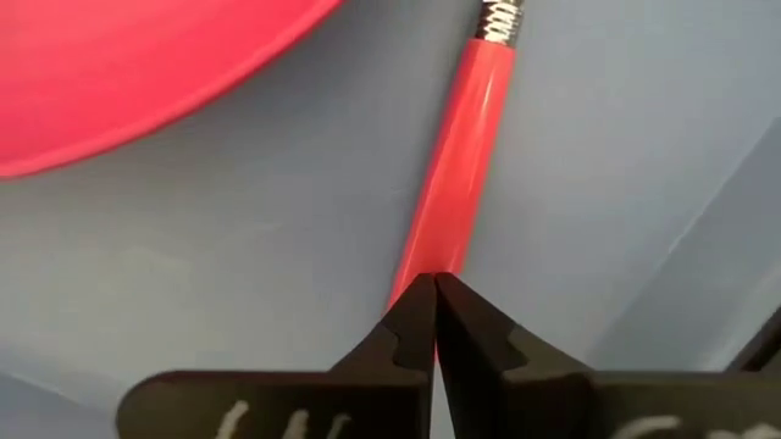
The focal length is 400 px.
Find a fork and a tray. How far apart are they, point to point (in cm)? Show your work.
Fork: at (454, 181), depth: about 10.1 cm
Tray: at (244, 244), depth: about 10.4 cm
Difference across the image: about 5.7 cm
Depth difference = 10.4 - 10.1 = 0.3 cm
Distance = sqrt(difference across the image^2 + depth difference^2) = sqrt(5.7^2 + 0.3^2) = 5.7 cm
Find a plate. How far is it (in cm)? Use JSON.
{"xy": [134, 73], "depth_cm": 9.0}
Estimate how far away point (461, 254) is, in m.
0.107
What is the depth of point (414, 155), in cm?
10.2
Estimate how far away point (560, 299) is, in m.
0.118
